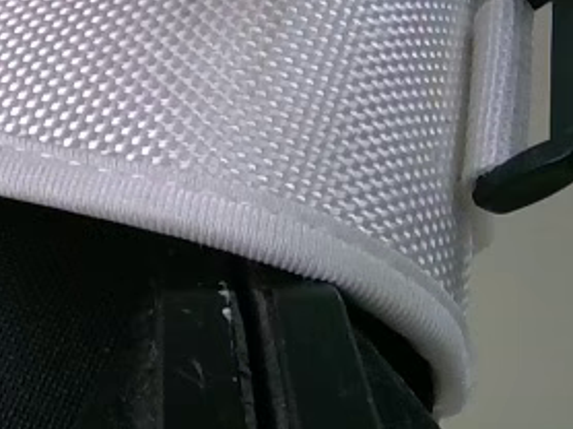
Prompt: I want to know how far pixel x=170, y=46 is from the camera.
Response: 9.7 cm

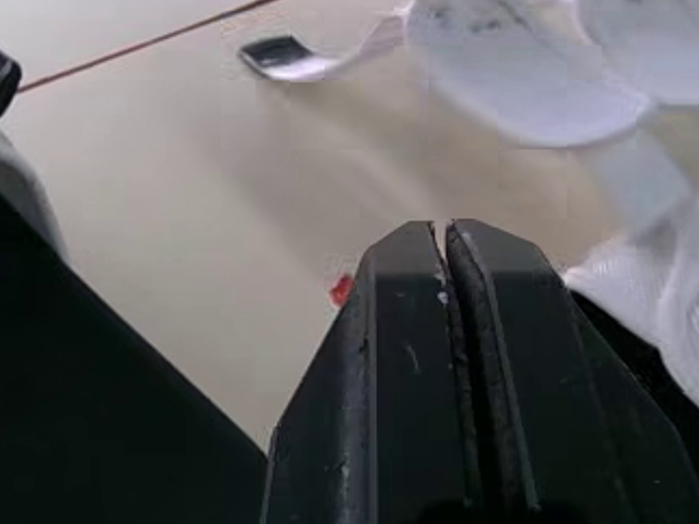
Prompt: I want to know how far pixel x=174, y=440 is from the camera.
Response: 18.3 cm

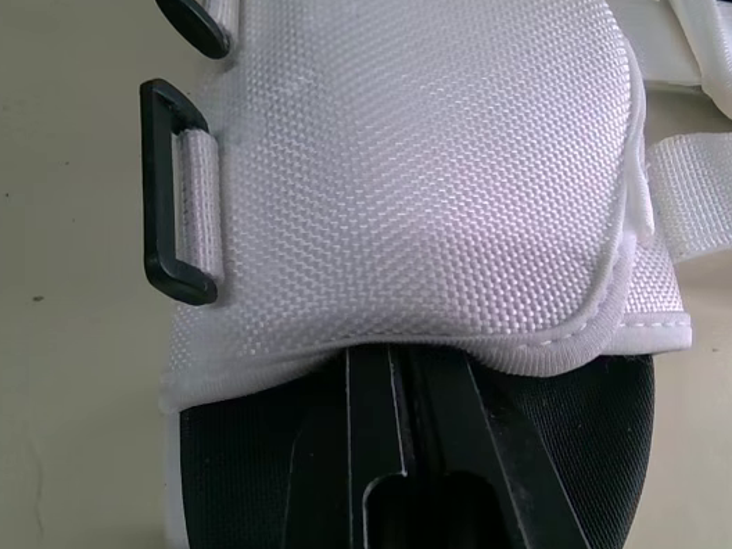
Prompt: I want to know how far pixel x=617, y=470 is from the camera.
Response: 9.4 cm

